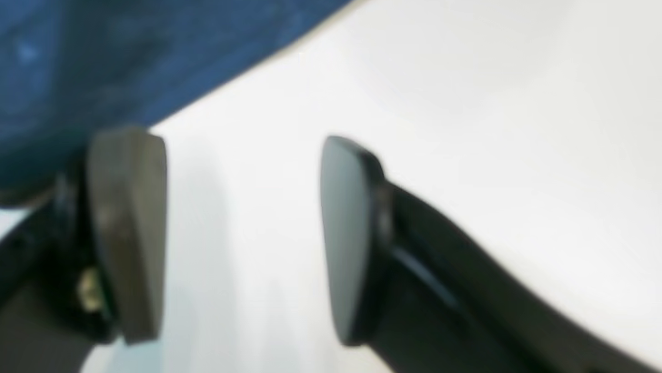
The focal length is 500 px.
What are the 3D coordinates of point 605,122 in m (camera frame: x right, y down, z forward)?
(0.085, -0.020, 0.176)

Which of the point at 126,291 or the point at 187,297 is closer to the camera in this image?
the point at 126,291

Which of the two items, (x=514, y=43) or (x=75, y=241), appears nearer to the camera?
(x=75, y=241)

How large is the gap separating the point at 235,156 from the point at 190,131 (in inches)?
0.71

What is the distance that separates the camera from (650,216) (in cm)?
17.2

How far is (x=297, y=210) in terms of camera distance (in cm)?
16.4

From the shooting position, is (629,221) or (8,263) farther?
(629,221)

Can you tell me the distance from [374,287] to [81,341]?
5.5cm

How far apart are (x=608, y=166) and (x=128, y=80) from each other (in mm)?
157

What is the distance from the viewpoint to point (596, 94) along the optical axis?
177 mm

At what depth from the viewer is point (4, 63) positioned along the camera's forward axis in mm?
150

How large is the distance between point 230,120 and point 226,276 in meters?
0.052

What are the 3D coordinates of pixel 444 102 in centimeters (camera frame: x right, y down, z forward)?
(3.6, -2.7, 17.3)

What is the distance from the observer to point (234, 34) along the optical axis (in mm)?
170

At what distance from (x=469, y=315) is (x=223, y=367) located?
0.108 meters

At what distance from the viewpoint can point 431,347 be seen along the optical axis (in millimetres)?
78

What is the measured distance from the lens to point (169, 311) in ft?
0.511

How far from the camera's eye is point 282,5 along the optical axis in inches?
6.81

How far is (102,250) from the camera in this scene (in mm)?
77

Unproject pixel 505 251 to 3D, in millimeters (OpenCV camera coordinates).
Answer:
(53, 21, 167)

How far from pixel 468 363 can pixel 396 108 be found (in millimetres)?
113
